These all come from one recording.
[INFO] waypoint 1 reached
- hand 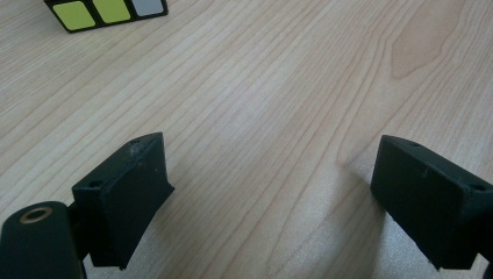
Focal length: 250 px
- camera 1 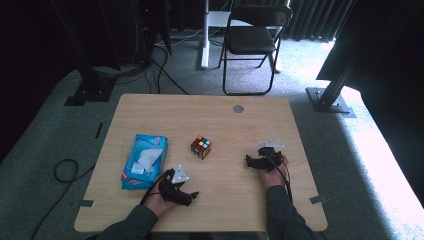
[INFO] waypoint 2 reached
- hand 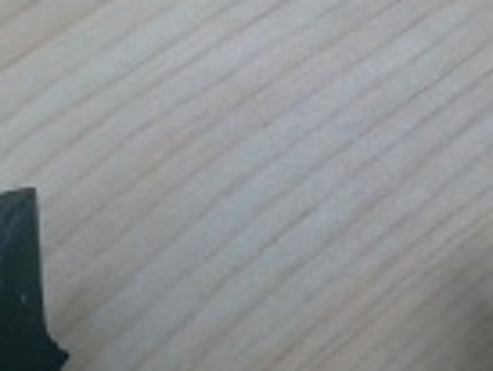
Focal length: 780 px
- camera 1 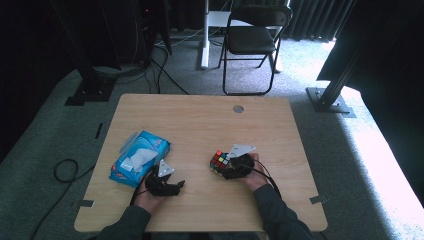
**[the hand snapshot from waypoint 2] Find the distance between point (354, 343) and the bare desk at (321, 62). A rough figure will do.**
Somewhere around 47 millimeters.

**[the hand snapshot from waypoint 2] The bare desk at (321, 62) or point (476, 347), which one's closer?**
Point (476, 347) is closer.

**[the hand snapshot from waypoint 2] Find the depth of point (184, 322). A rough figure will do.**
105 millimeters.

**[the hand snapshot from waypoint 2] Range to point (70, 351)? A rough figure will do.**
Maybe 102 millimeters.

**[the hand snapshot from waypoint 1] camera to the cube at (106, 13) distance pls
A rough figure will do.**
About 133 millimeters from the camera.

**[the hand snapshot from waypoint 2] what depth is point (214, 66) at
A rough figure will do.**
Estimated at 126 millimeters.

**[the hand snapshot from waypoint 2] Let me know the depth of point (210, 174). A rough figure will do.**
Somewhere near 117 millimeters.

